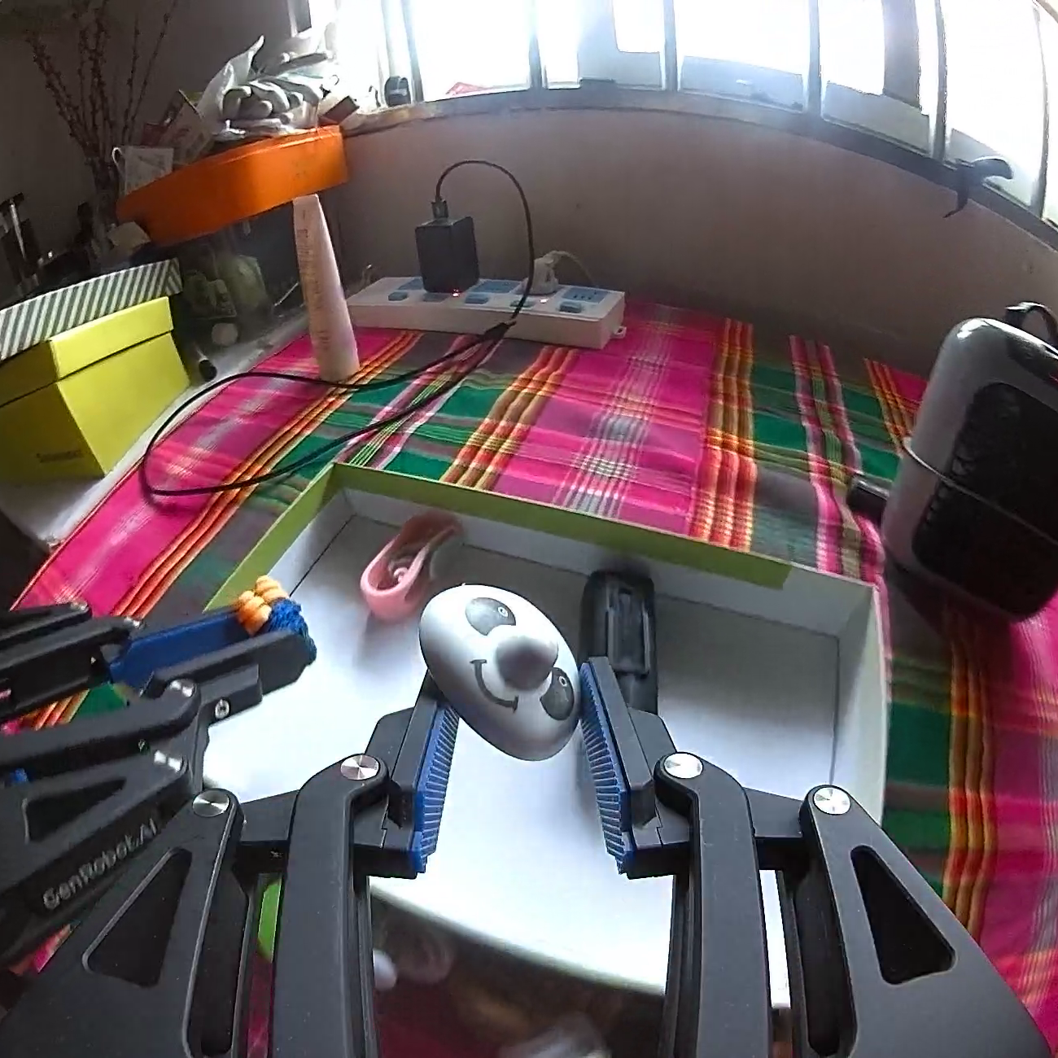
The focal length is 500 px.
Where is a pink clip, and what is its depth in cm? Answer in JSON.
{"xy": [397, 578], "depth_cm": 19.7}
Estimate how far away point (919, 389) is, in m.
0.321
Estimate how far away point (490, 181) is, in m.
0.427
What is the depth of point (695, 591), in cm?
18.8
